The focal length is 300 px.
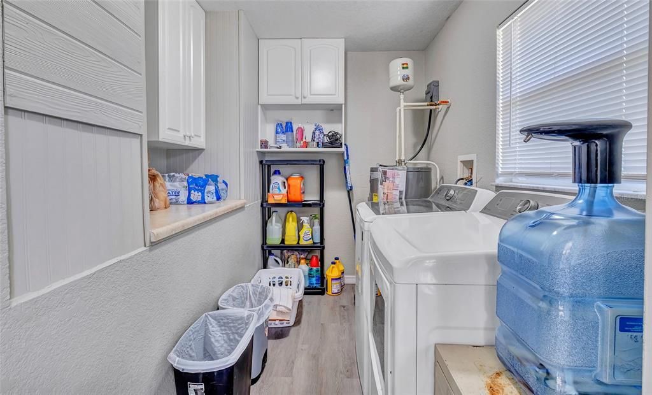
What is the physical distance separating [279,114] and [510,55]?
2.02 meters

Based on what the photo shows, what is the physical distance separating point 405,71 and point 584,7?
1288mm

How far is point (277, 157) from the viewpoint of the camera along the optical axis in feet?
10.1

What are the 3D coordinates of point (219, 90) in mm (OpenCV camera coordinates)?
(-807, -807, 2273)

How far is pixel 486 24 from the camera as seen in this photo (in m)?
1.73

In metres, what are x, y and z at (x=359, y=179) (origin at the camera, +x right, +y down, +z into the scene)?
(0.33, -0.18, 2.99)

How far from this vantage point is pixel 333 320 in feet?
7.63

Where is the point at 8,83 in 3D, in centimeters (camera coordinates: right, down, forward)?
(-61, -22, 58)

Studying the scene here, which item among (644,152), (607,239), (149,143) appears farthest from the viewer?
(149,143)

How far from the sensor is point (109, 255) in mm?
852

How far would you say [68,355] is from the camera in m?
0.71

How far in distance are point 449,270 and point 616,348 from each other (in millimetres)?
284

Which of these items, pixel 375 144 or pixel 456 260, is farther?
pixel 375 144

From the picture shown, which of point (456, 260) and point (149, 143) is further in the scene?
point (149, 143)

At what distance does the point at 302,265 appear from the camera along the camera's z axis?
2801 mm

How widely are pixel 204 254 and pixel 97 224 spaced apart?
0.77 meters

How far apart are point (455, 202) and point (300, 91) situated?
1.70m

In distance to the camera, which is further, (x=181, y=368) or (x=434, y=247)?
(x=181, y=368)

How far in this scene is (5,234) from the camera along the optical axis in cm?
57

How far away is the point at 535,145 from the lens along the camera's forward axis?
1342mm

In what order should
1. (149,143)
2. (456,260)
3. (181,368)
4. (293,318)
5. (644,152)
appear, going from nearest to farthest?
(456,260) < (644,152) < (181,368) < (149,143) < (293,318)

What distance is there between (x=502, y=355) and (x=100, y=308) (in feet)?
3.19

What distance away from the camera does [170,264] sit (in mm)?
1189
